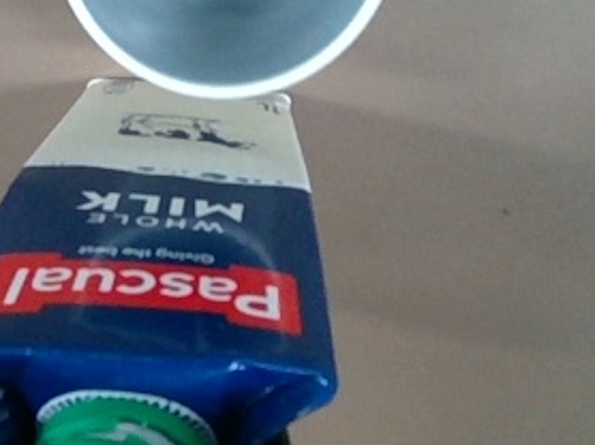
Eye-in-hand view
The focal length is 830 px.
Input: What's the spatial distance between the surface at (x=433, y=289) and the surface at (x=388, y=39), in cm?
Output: The distance is about 10.6 cm.
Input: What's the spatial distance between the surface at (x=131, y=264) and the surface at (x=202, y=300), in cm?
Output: The distance is about 1.6 cm.
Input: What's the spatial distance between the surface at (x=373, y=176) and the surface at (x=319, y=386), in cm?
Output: The distance is about 19.8 cm.
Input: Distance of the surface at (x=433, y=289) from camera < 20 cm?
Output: no
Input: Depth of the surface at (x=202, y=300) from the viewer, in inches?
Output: About 5.5 in.
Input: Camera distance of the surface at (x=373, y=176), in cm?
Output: The depth is 32.1 cm.
